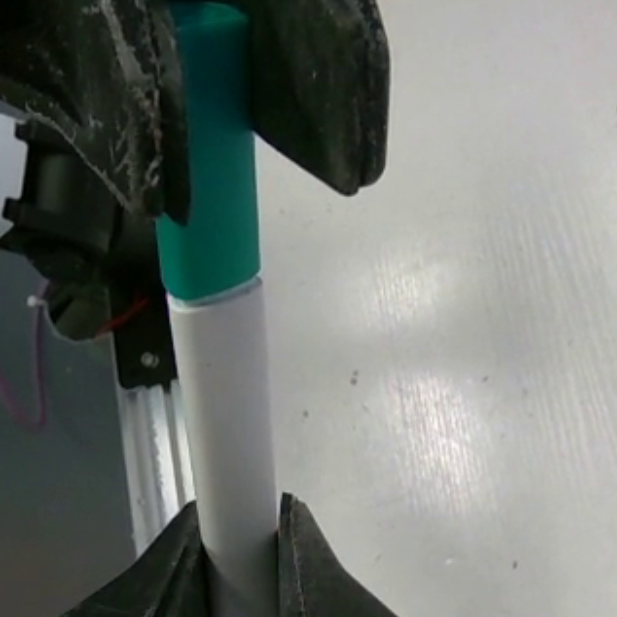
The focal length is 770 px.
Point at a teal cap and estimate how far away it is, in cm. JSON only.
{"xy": [209, 257], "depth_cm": 9.2}
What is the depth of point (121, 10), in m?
0.063
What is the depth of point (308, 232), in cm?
52.7
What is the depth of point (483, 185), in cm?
47.1
